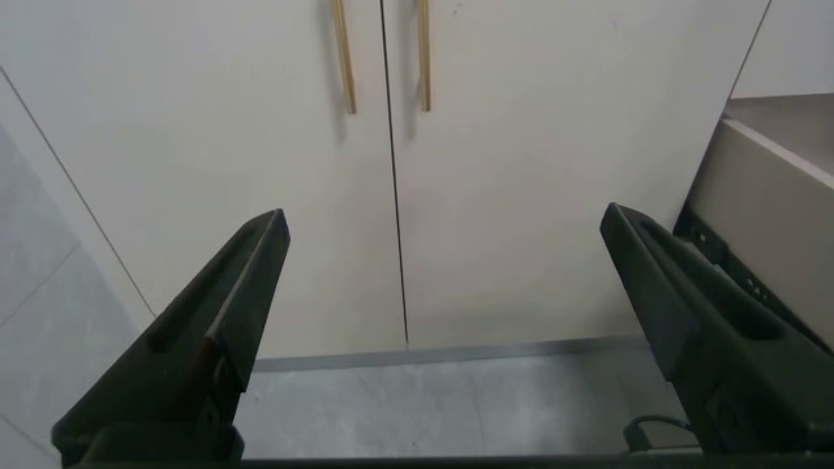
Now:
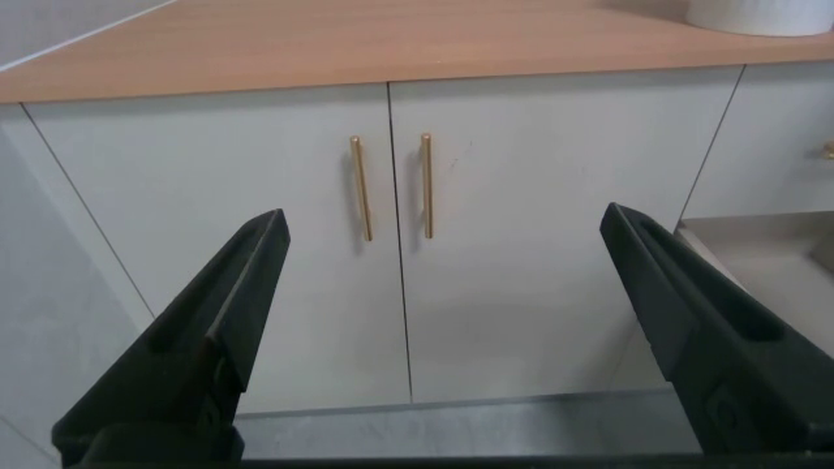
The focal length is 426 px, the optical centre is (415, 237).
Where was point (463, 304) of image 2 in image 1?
[466, 216]
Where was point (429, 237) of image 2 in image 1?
[426, 111]
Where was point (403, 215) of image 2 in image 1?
[394, 86]
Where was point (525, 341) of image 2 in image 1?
[538, 270]
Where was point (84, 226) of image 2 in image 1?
[2, 92]
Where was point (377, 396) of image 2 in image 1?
[368, 341]
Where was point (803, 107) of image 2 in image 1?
out of view
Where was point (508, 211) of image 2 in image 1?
[520, 84]
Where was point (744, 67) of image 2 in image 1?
out of view
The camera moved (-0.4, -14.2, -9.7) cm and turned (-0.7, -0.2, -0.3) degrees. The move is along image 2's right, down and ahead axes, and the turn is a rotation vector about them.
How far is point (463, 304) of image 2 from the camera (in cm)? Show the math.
Same point in image 1: (466, 216)
Lens distortion: small
With the camera's turn undone = (466, 216) rotated by (0.7, 0.2, 0.3) degrees = (468, 211)
Parallax in y = 211 - 304 = -93 px
Pixels from centre = 211 - 237 = -26 px
Depth = (focal length * move down - pixels from centre * move ahead) / parallax = (426 * (-14.2) - (-26) * (-9.7)) / (-93) = (-6049.2 - 252.2) / (-93) = -6301.4 / (-93) = 67.8 cm
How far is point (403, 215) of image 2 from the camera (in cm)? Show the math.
Same point in image 1: (394, 86)
Lens distortion: small
With the camera's turn undone = (394, 86) rotated by (0.7, 0.2, 0.3) degrees = (396, 80)
Parallax in y = 80 - 215 = -135 px
Pixels from centre = 80 - 237 = -157 px
Depth = (focal length * move down - pixels from centre * move ahead) / parallax = (426 * (-14.2) - (-157) * (-9.7)) / (-135) = (-6049.2 - 1522.9) / (-135) = -7572.1 / (-135) = 56.1 cm
